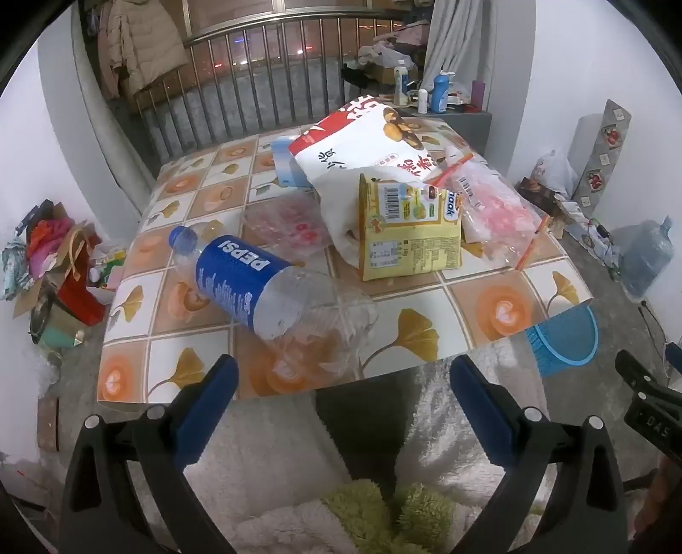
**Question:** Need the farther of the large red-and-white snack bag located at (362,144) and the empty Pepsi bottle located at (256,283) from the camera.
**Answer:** The large red-and-white snack bag.

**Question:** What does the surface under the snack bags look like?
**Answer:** It is a tabletop with a tile pattern of orange and white squares, some showing yellow leaves.

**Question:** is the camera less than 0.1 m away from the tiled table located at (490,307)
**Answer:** Nope.

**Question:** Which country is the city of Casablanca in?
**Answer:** Morocco

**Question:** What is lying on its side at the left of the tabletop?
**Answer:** A clear plastic Pepsi bottle

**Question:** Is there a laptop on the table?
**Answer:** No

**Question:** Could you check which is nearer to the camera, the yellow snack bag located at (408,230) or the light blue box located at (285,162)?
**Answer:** The yellow snack bag.

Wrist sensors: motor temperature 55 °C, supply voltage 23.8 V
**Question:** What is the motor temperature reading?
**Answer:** The motor temperature is 55 °C.

